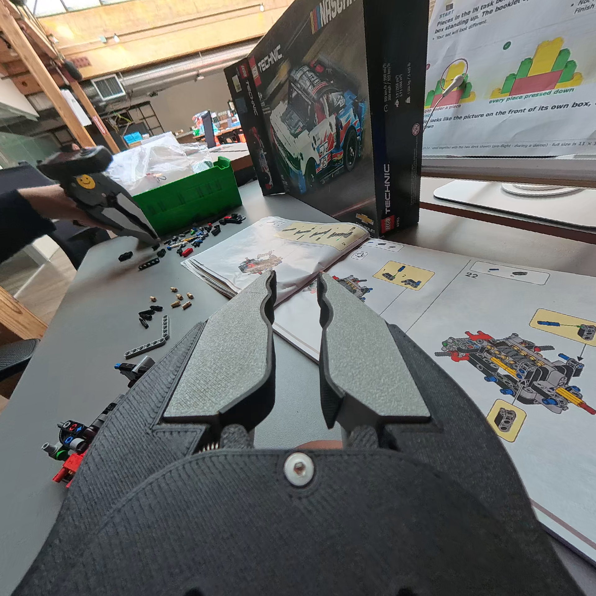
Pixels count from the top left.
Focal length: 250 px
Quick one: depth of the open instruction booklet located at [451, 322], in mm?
Measured from the camera, the open instruction booklet located at [451, 322] is 204 mm away.

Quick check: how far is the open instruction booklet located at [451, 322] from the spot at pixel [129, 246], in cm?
Going straight from the open instruction booklet located at [451, 322] to the spot at pixel [129, 246] covers 70.8 cm.

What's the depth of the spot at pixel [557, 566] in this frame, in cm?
Seen from the camera, the spot at pixel [557, 566] lies at a depth of 4.2 cm.

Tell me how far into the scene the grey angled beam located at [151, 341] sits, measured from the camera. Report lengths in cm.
The range from the camera to the grey angled beam located at [151, 341] is 29.0 cm.

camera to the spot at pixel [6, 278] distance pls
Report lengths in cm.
The estimated depth of the spot at pixel [6, 278] from the camera is 332.3 cm.

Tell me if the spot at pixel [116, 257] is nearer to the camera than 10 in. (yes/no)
No.

